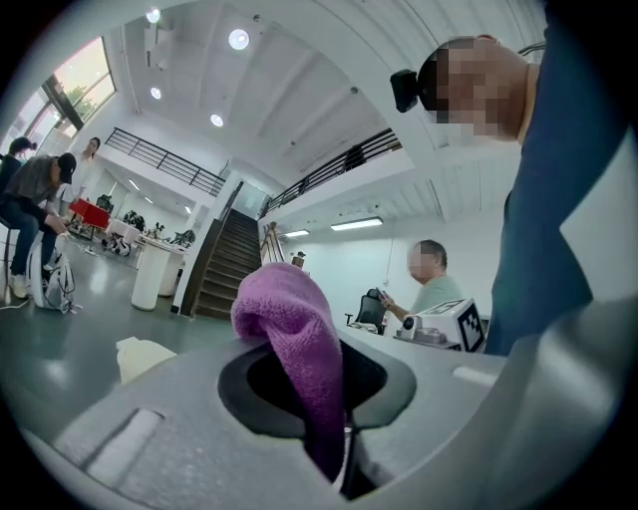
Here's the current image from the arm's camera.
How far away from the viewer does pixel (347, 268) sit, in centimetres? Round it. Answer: ~331 cm.
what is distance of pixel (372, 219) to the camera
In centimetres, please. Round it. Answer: ~244 cm.
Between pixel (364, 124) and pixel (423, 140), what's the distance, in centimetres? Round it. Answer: ~421 cm.
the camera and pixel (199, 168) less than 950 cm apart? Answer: Yes.
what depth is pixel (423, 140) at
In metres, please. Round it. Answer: ~1.11 m.
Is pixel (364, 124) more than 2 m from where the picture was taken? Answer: Yes.
